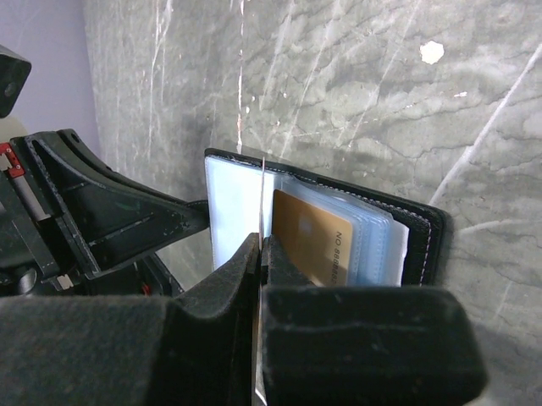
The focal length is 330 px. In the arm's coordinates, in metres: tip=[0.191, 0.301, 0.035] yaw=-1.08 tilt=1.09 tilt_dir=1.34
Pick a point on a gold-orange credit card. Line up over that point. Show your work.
Gold-orange credit card: at (315, 237)
Going straight down, the gripper lands at: (290, 233)
Offset right in the picture ≈ 0.018 m
Offset up in the picture ≈ 0.004 m
Picture right, in the arm's axes = (cos(yaw), sin(yaw)) = (cos(-1.08), sin(-1.08)) = (0.471, -0.882)
Picture up, in the arm's axes = (-sin(yaw), cos(yaw)) = (0.882, 0.471)
Move = offset right · picture right + offset up · picture up = 0.018 · (0.471, -0.882) + 0.004 · (0.882, 0.471) = (0.012, -0.014) m
Target = tip + move = (0.191, 0.301) + (0.012, -0.014) = (0.203, 0.287) m
Length of the move = √(0.012² + (-0.014)²) = 0.018 m
Lined up before the move (within 0.02 m)? 0.018 < 0.02, so yes
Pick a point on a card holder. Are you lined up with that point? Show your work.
Card holder: at (234, 181)
Going straight down, the gripper lands at: (290, 233)
Offset right in the picture ≈ -0.056 m
Offset up in the picture ≈ 0.015 m
Picture right, in the arm's axes = (cos(yaw), sin(yaw)) = (cos(-1.08), sin(-1.08)) = (0.471, -0.882)
Picture up, in the arm's axes = (-sin(yaw), cos(yaw)) = (0.882, 0.471)
Move = offset right · picture right + offset up · picture up = -0.056 · (0.471, -0.882) + 0.015 · (0.882, 0.471) = (-0.013, 0.056) m
Target = tip + move = (0.191, 0.301) + (-0.013, 0.056) = (0.178, 0.357) m
Length of the move = √((-0.013)² + 0.056²) = 0.057 m
Lined up (within 0.02 m)? 0.057 ≥ 0.02, so no
